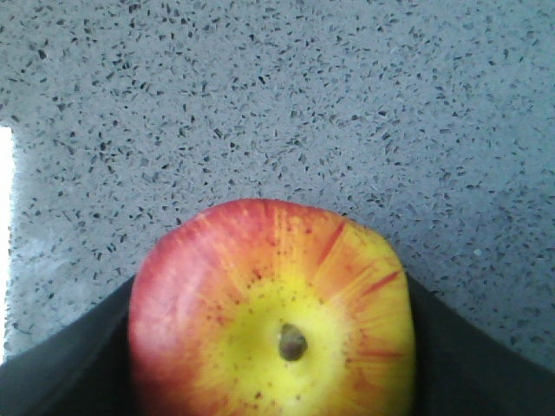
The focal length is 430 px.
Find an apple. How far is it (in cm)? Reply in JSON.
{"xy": [270, 307], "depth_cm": 9.0}
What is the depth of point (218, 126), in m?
0.156
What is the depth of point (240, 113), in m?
0.158
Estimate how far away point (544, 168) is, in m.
0.165
